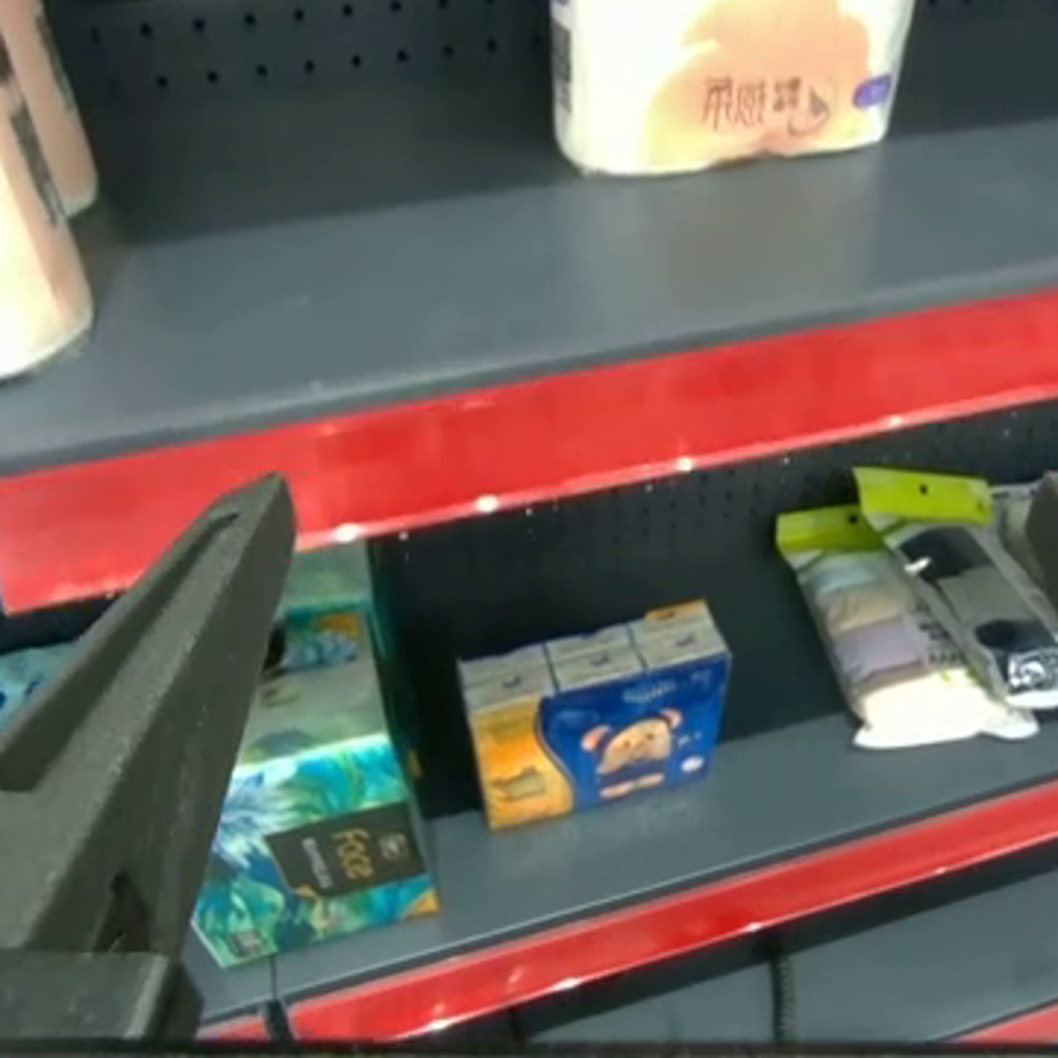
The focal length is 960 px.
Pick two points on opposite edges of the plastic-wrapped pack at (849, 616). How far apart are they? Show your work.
Physical size ~ 22.2 cm
Opposite edges: (776, 529), (951, 739)
Size in pixels = sqrt((951 - 776)**2 + (739 - 529)**2) = 273 px
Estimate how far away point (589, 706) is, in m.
0.571
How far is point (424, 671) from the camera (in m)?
0.750
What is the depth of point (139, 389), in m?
0.311
